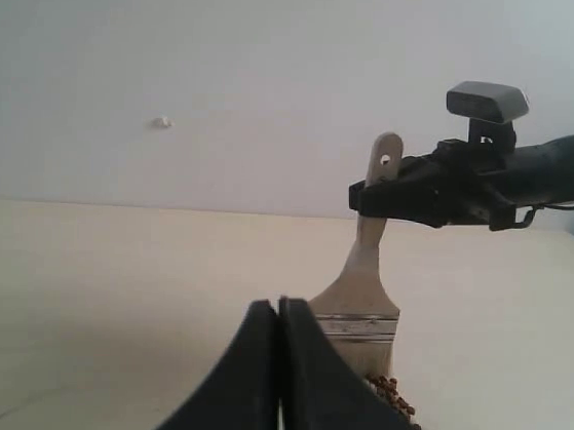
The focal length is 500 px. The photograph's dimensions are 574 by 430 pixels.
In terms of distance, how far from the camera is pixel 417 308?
629 millimetres

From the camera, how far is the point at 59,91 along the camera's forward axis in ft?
2.02

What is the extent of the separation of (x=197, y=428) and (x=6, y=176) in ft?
2.19

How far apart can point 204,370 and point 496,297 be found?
444 mm

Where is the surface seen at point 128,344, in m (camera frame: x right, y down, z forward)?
(-0.141, 0.115, 0.453)

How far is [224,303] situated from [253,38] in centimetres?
35.6

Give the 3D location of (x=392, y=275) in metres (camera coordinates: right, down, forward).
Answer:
(0.143, 0.082, 0.694)

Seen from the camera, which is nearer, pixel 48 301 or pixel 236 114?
pixel 48 301

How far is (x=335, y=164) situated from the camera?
805 millimetres

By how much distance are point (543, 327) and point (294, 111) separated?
43.7cm

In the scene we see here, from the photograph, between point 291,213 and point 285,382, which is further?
point 291,213

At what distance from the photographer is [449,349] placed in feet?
1.83

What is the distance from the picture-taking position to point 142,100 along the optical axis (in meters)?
0.65

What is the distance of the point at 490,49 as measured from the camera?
32.22 inches

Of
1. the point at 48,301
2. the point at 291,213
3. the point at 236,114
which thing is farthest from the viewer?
the point at 291,213

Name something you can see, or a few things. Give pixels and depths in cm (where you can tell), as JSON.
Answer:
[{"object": "beans", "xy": [389, 392], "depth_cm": 44.5}, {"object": "paint brush", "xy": [361, 287]}]

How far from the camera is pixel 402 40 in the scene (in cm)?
75.6

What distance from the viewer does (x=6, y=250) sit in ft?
1.78
